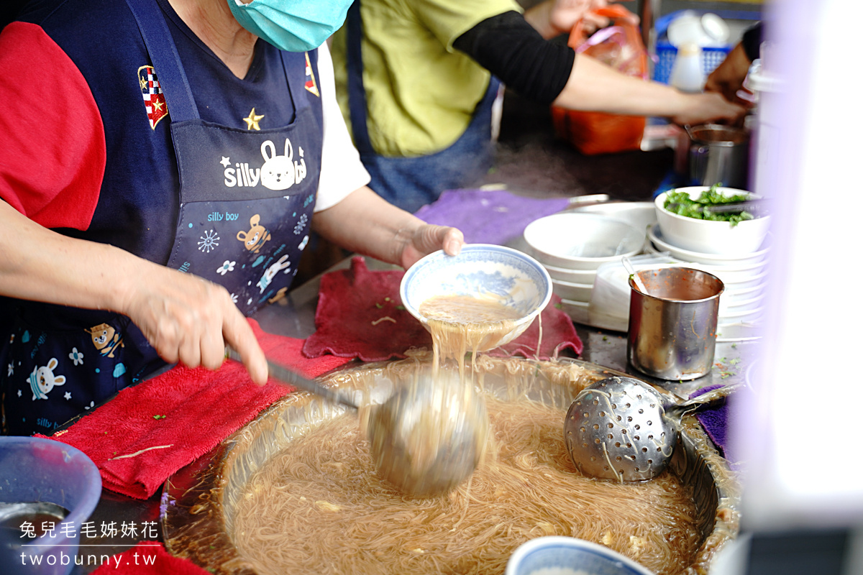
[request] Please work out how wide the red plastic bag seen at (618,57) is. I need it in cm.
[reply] 17.1 cm
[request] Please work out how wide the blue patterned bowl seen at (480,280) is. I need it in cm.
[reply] 15.6 cm
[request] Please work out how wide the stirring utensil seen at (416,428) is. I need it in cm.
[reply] 10.2 cm
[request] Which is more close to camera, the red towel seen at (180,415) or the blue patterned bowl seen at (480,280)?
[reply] the red towel
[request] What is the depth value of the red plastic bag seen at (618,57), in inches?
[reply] 59.0 in
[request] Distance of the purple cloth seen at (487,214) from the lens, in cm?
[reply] 118.4 cm
